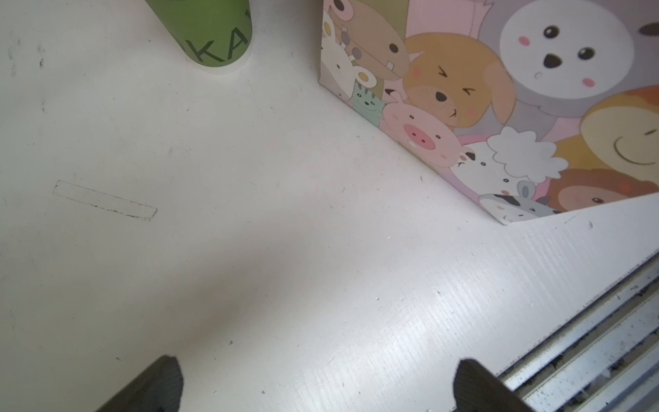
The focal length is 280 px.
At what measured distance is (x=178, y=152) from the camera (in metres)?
0.248

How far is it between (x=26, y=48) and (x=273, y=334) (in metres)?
0.333

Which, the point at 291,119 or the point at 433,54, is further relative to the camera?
the point at 291,119

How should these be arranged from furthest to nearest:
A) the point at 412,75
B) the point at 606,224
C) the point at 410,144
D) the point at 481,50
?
the point at 606,224 → the point at 410,144 → the point at 412,75 → the point at 481,50

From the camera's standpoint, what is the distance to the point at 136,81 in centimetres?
25.8

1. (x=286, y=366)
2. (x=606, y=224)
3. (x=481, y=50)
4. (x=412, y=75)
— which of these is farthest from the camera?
(x=606, y=224)

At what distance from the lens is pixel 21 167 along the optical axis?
0.236 meters

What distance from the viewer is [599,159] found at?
15.2 cm

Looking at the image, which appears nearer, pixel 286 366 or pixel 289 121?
pixel 286 366

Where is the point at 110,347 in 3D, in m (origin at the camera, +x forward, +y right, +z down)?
(0.216, -0.176, 0.106)

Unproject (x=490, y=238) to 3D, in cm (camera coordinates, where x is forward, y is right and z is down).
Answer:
(25.4, 14.1, 2.7)

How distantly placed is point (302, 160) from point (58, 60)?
0.243 metres

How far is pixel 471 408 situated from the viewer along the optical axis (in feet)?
0.276

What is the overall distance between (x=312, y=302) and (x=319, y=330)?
0.022m

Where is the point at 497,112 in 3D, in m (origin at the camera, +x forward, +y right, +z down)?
(0.167, 0.096, -0.049)

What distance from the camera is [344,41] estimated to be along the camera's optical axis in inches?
7.81

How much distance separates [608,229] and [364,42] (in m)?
0.269

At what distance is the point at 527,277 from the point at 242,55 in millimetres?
311

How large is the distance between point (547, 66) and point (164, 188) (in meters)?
0.269

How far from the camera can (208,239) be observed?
0.776 feet

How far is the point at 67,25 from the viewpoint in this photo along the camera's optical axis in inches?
10.34

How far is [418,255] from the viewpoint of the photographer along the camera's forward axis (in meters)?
0.247

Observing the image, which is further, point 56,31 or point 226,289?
point 56,31
